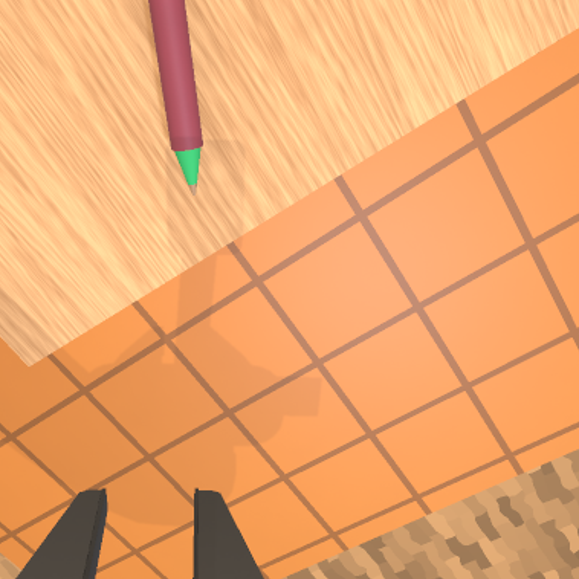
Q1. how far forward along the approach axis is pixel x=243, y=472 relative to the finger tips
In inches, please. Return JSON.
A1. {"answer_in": 7.5}

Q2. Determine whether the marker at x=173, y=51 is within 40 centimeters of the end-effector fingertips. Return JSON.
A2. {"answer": true}

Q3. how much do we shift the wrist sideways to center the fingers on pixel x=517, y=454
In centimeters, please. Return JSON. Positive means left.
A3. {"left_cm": -18.9}

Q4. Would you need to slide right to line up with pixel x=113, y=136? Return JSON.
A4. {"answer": false}

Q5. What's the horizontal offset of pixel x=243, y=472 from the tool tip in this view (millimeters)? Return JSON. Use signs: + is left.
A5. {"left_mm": -34}

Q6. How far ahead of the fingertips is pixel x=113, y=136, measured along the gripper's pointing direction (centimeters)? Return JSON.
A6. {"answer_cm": 19.3}

